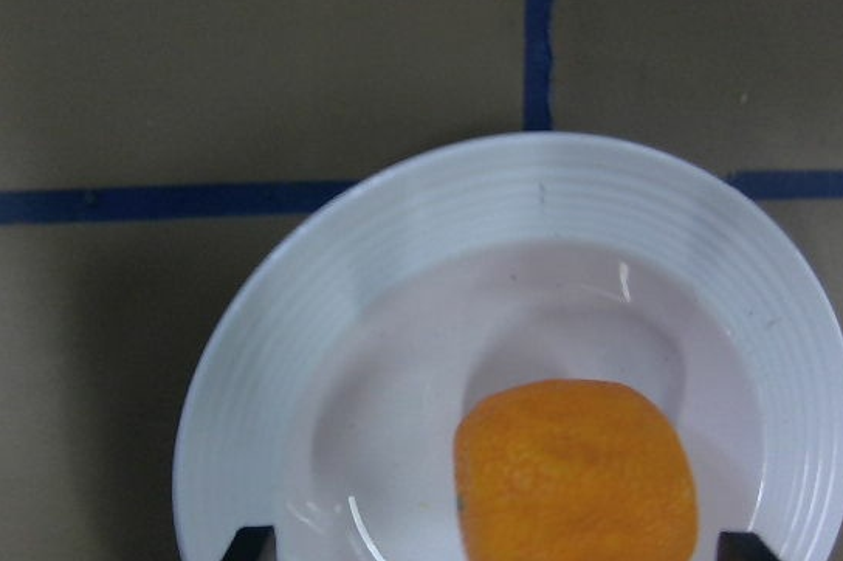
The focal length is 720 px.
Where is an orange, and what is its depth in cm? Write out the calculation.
Pixel: (575, 496)
Edges: (458, 511), (694, 482)
Apparent span = sqrt((694 - 458)^2 + (511 - 482)^2) = 238 px
True span: about 6.7 cm
Distance = focal length * true span / apparent span = 720 * 6.7 / 238 = 20.3 cm
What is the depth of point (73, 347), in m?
0.23
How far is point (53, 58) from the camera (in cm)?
20.6
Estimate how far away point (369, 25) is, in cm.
21.5
